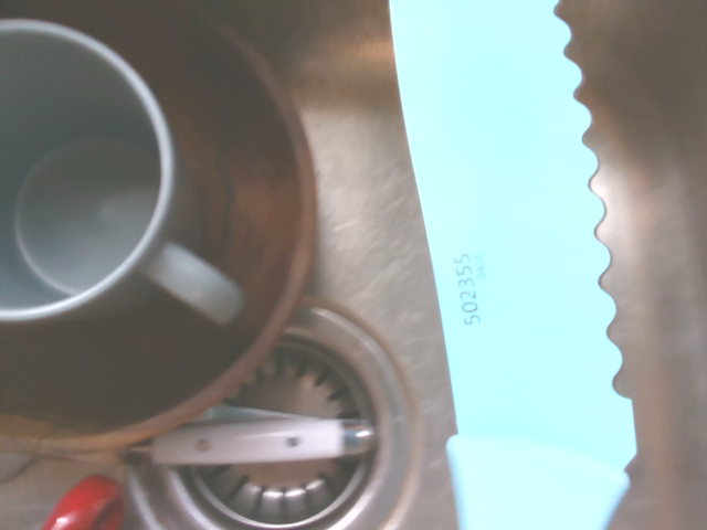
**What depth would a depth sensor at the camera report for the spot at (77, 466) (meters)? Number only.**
0.294

